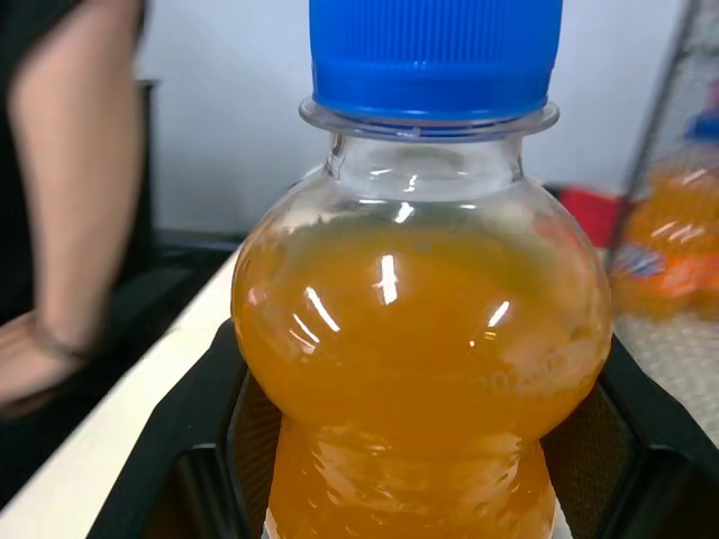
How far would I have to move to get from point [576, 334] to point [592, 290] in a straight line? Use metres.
0.008 metres
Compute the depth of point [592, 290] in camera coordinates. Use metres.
0.066 metres
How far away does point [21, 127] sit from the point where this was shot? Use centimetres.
36.7 centimetres
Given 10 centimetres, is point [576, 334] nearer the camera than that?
yes
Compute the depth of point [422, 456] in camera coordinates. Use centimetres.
6.5 centimetres
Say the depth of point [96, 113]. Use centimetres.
38.0 centimetres
